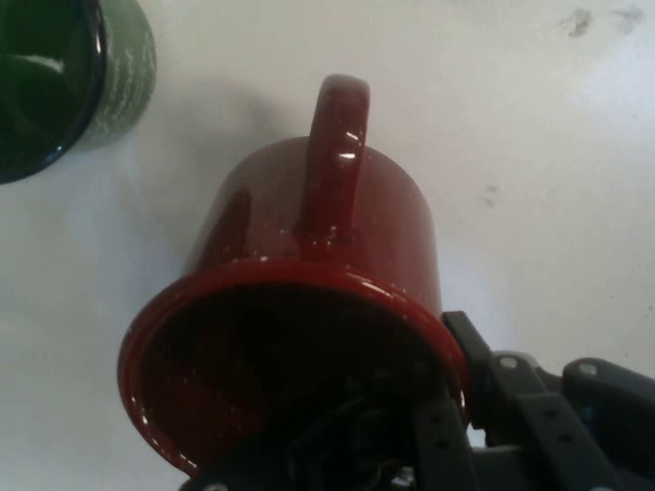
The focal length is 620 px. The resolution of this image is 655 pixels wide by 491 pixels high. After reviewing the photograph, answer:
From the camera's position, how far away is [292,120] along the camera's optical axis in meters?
0.273

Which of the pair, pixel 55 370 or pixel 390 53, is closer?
pixel 390 53

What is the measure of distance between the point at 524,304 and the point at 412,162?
0.085m

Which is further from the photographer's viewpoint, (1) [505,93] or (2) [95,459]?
(2) [95,459]

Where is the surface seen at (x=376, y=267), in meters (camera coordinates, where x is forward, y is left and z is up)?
(0.141, -0.011, -0.005)

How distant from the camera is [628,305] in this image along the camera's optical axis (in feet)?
0.948

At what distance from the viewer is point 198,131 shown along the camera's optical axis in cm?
27.5

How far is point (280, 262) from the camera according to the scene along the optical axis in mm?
133

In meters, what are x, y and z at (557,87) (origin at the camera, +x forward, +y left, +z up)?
(0.267, -0.098, 0.067)

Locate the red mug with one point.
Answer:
(308,308)

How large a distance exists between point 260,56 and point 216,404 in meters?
0.150

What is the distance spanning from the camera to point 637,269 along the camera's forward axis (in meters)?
0.285

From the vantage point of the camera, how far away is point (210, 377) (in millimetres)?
196

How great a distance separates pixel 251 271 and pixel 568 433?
6.9cm

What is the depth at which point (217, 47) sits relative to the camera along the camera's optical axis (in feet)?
0.873

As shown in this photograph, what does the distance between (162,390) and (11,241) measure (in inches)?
6.19

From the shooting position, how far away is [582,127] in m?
0.270

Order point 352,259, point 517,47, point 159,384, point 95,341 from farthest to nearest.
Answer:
point 95,341 > point 517,47 > point 159,384 > point 352,259
